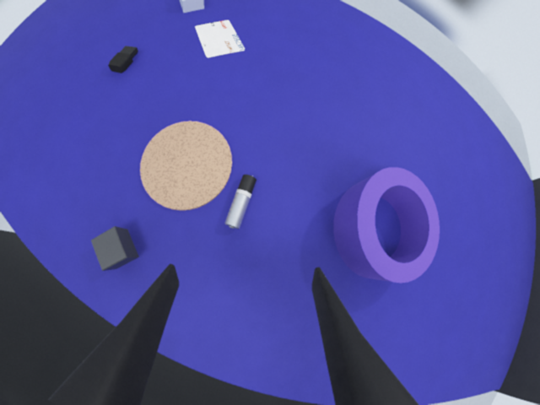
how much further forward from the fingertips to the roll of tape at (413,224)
~4.0 in
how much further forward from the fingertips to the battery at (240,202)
~3.9 in
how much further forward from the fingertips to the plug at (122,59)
~7.2 in
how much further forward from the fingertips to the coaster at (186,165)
~4.8 in
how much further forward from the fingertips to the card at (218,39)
~9.6 in
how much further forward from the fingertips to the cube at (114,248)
~1.8 in
